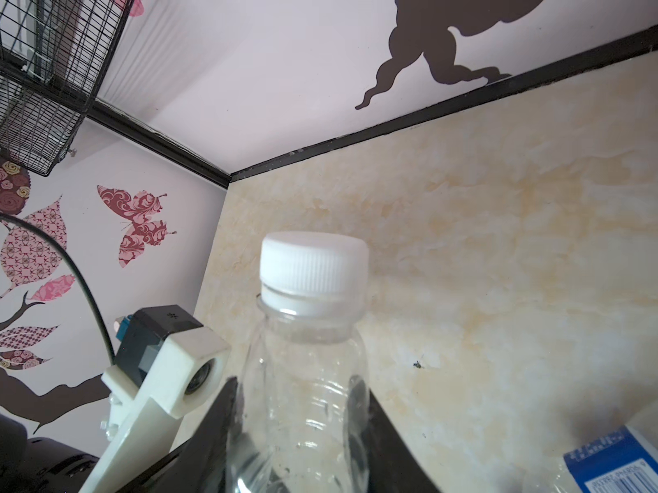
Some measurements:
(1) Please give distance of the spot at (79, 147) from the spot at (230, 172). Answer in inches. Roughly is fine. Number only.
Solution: 13
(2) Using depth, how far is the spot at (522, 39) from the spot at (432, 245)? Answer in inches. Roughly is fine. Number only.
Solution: 9
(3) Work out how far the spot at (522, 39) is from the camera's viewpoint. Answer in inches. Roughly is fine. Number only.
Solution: 13
